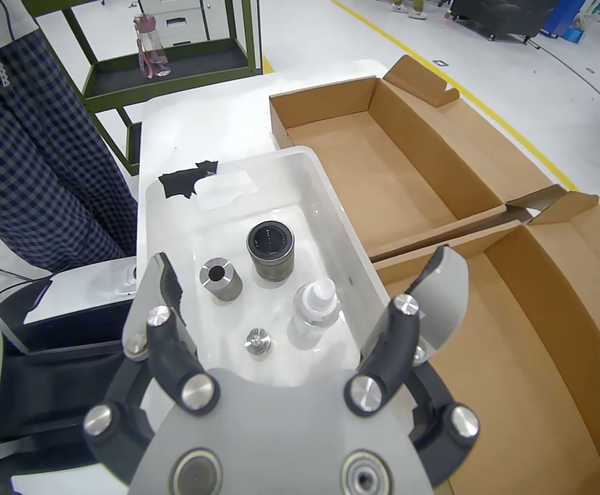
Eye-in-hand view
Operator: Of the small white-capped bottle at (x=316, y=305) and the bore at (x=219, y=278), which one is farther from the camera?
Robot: The bore
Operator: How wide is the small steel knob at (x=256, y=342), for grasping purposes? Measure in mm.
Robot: Roughly 26 millimeters
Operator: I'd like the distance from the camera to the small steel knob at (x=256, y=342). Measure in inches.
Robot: Roughly 8.4 inches
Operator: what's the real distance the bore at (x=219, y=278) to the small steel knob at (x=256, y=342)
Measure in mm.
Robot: Roughly 86 millimeters
